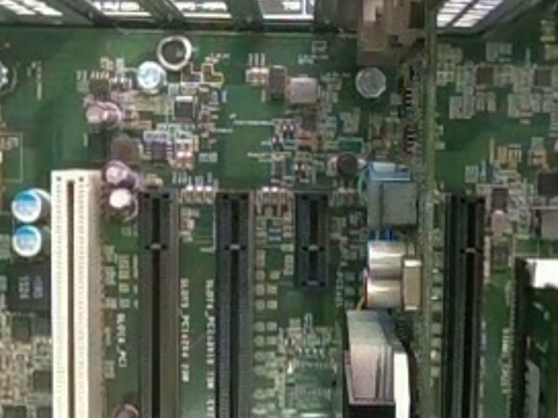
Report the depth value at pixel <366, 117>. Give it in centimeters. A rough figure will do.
That's 22 centimeters.
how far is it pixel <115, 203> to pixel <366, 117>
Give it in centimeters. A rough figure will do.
The distance is about 7 centimeters.
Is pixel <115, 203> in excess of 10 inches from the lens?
No
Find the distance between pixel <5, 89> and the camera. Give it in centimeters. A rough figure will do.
The camera is 22 centimeters from pixel <5, 89>.
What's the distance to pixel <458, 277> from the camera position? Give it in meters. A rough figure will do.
I'd say 0.22 meters.
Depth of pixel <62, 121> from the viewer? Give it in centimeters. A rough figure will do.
It's 22 centimeters away.
